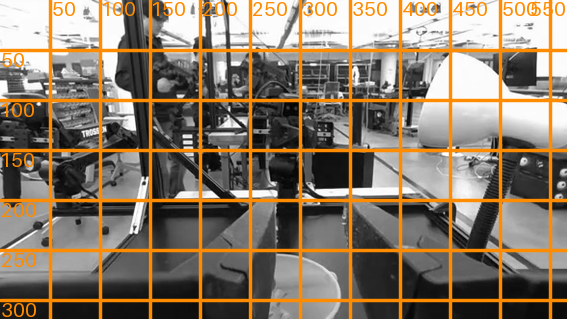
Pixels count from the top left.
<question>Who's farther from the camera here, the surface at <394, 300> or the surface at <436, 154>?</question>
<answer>the surface at <436, 154></answer>
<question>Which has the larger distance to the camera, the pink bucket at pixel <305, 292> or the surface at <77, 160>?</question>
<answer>the surface at <77, 160></answer>
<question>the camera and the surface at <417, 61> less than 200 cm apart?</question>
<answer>no</answer>
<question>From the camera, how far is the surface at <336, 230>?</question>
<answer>around 73 cm</answer>
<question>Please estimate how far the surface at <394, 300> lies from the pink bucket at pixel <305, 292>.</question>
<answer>around 35 cm</answer>
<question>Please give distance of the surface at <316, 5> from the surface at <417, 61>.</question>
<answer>around 195 cm</answer>
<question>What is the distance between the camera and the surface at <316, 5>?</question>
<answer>around 514 cm</answer>
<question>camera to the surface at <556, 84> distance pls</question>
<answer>around 401 cm</answer>
